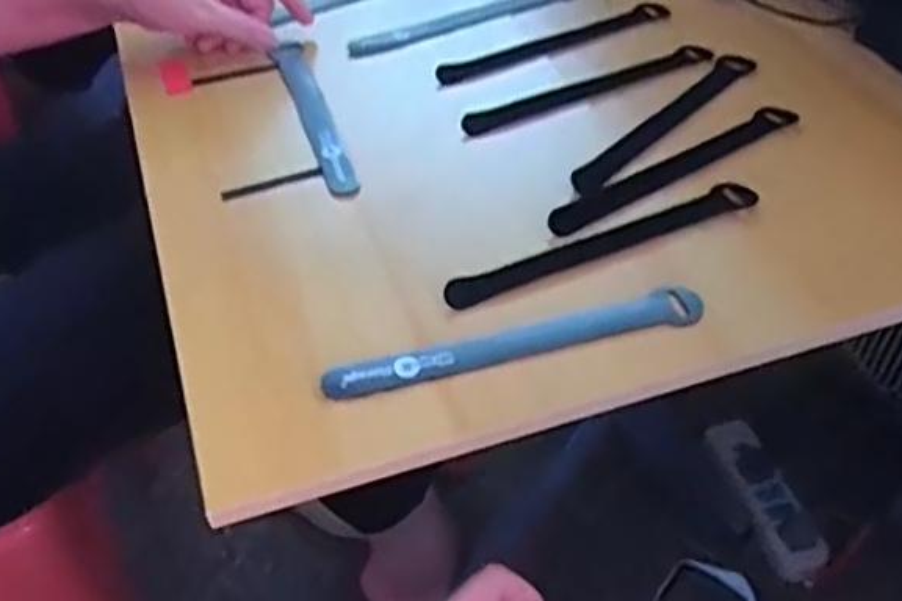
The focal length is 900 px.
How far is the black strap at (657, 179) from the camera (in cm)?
56.3
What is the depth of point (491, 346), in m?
0.454
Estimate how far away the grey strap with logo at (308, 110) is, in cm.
62.4
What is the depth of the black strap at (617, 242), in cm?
51.2
